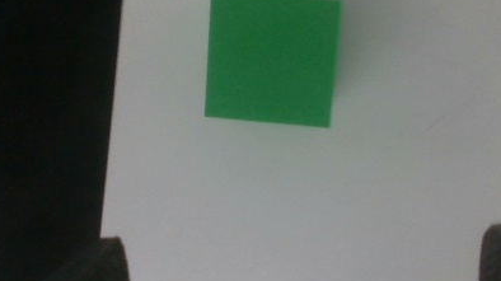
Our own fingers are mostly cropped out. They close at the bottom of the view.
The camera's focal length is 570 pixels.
- What's the forward offset of the green cube from the fingertips along the tool axis in mm?
= 103
- Estimate the left/right move needed to align the gripper with the green cube. Use mm.
= left by 10
